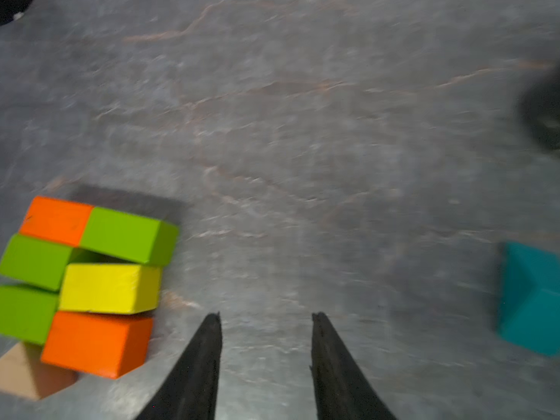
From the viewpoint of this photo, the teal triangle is 14.1 centimeters away.
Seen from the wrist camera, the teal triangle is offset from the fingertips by 15.2 centimeters right.
